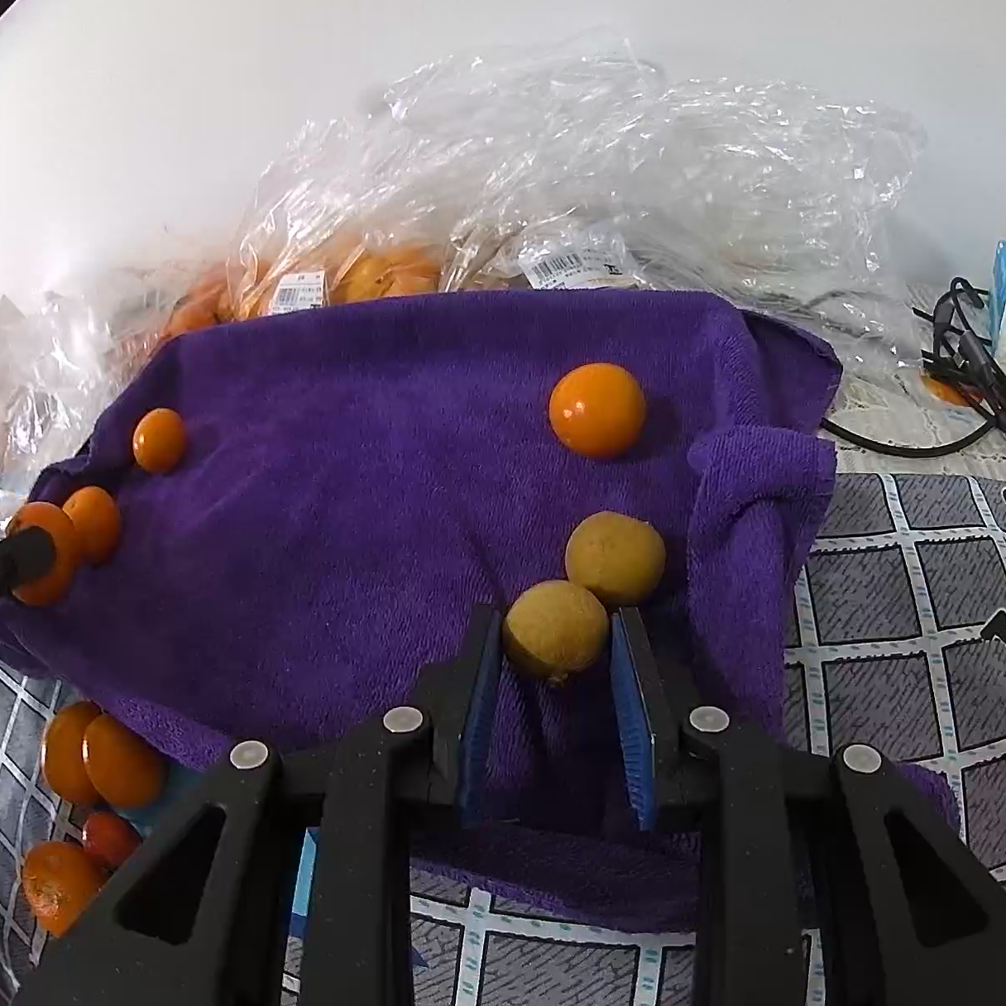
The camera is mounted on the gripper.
**Set the gripper width for the glossy orange fruit near 596,409: how wide is it?**
3.3 cm.

**Not the length, the width: how wide is the small yellowish fruit near 556,630?**
2.4 cm.

**Need the farther of the glossy orange fruit near 596,409 and the matching yellowish fruit near 615,556 from the camera.**
The glossy orange fruit.

**How far is the small yellowish fruit near 556,630 from where the picture was taken?**
10.9 cm.

